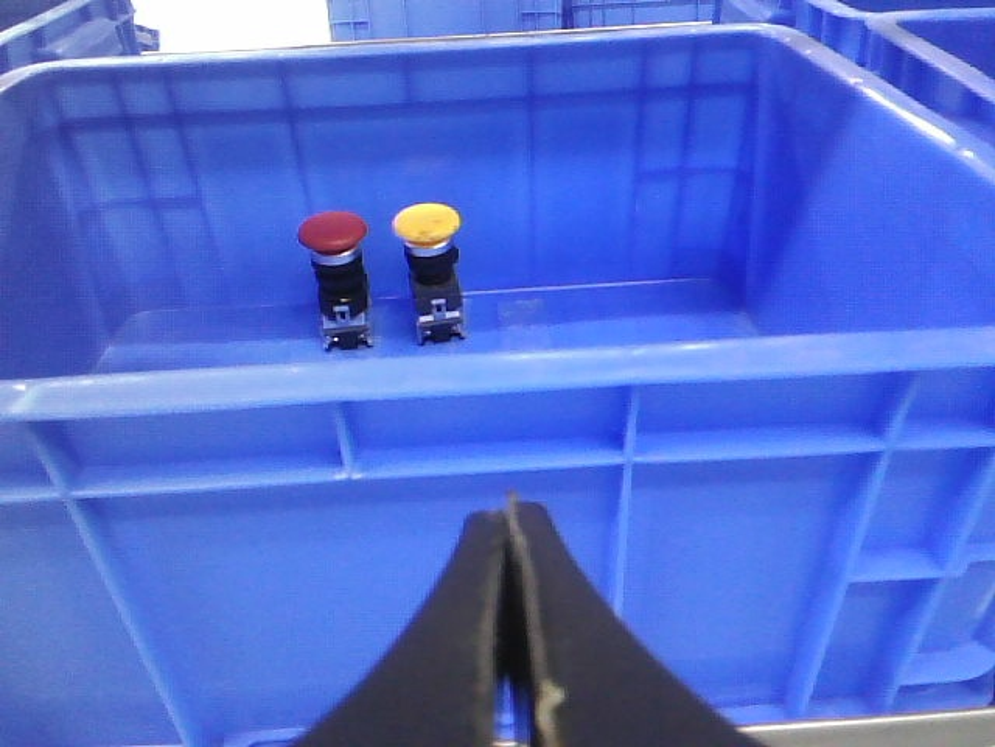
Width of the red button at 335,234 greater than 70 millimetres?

no

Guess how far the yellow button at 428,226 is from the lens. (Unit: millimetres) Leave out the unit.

436

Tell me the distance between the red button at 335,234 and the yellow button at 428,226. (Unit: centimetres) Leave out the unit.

5.3

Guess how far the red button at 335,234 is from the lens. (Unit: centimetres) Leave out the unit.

43.6

